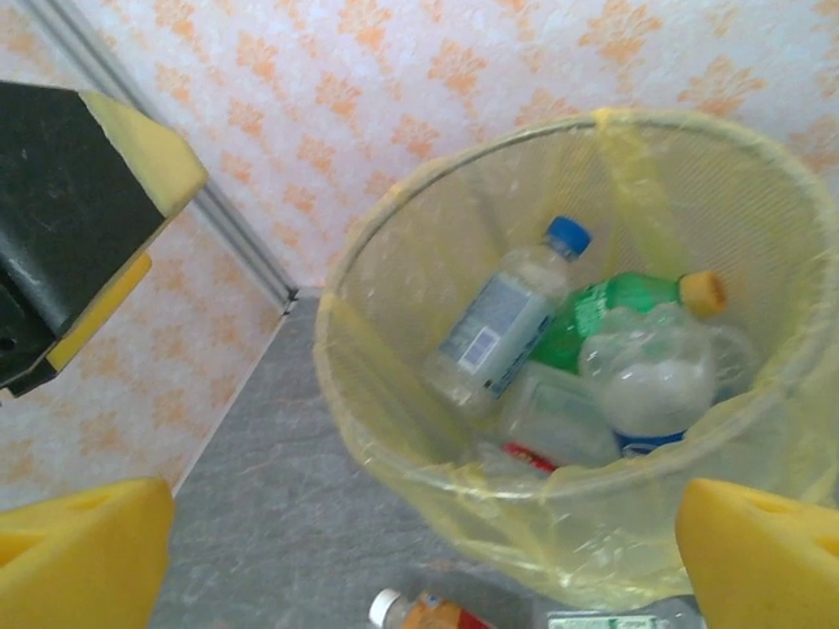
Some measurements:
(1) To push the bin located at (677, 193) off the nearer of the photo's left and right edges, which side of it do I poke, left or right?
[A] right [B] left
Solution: [B]
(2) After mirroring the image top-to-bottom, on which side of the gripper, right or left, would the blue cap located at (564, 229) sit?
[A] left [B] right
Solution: [B]
